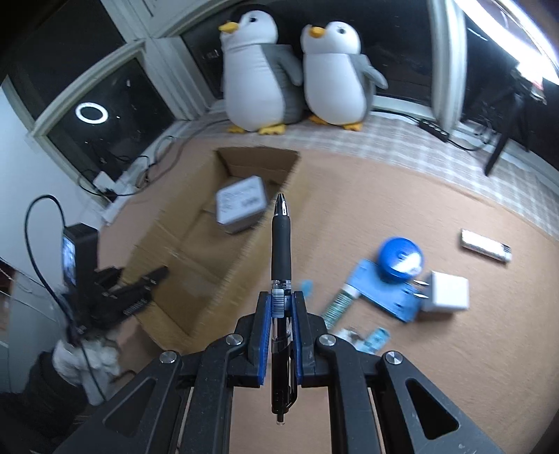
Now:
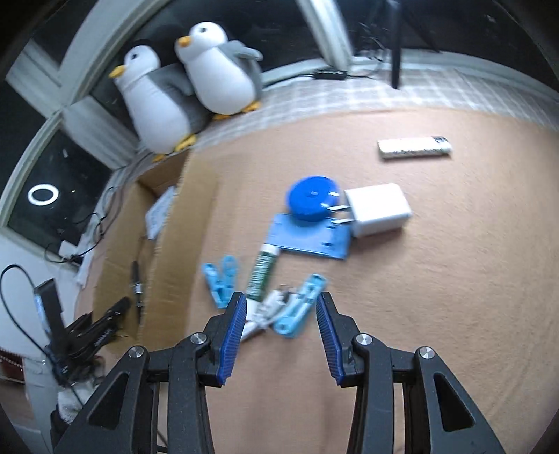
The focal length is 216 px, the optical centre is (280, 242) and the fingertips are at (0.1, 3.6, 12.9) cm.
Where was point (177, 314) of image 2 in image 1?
[233, 315]
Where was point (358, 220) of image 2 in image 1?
[433, 301]
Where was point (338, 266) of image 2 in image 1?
[400, 327]
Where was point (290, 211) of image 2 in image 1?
[377, 262]
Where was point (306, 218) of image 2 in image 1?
[391, 277]
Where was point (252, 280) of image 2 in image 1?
[327, 314]
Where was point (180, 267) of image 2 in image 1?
[254, 272]
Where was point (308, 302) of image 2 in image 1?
[372, 352]
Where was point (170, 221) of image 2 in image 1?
[265, 226]
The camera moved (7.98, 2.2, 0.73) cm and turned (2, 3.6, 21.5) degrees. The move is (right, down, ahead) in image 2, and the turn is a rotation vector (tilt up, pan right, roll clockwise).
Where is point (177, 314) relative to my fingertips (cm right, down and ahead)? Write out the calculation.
Match in image 1: (233, 315)
Lens distortion: too large to triangulate
Depth ≈ 20.1 cm
Right of the camera ≈ -11.0 cm
Down from the camera ≈ 7.6 cm
From the fingertips = (right, down, depth) - fingertips = (-11.0, 7.6, 20.1) - (0.1, 3.6, 12.9) = (-11.1, 4.0, 7.2) cm
Would closing now pinch that exact spot? no
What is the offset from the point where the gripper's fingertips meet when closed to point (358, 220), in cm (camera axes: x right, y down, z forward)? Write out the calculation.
Match in image 1: (433, 301)
Lens distortion: too large to triangulate
Depth ≈ 14.8 cm
Right of the camera ≈ 5.6 cm
Down from the camera ≈ -1.6 cm
From the fingertips = (right, down, depth) - fingertips = (5.6, -1.6, 14.8) - (0.1, 3.6, 12.9) = (5.5, -5.2, 1.9) cm
Would closing now pinch that exact spot? no
